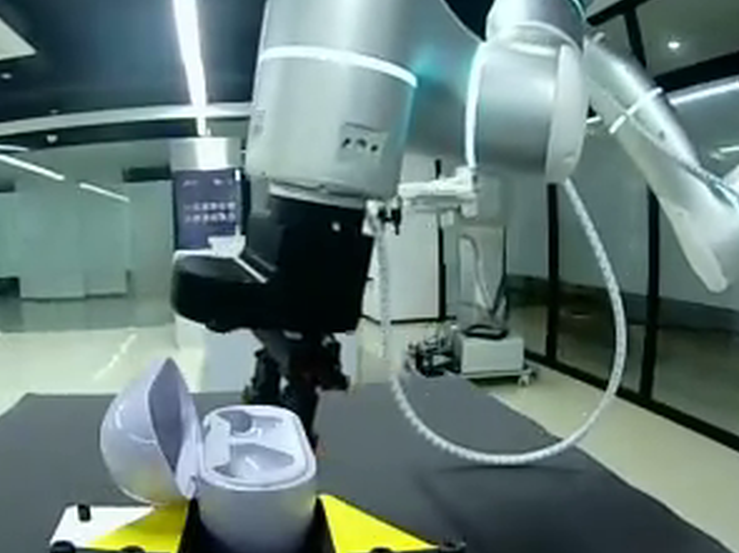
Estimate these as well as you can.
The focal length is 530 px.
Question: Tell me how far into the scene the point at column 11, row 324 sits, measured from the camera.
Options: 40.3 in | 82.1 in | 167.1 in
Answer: 167.1 in

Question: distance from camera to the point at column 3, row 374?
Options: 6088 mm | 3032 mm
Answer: 3032 mm

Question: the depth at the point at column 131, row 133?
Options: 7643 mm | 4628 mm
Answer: 4628 mm

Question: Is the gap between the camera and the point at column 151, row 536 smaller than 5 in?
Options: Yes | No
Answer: Yes

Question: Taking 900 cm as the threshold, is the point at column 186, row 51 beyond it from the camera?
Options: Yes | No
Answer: No

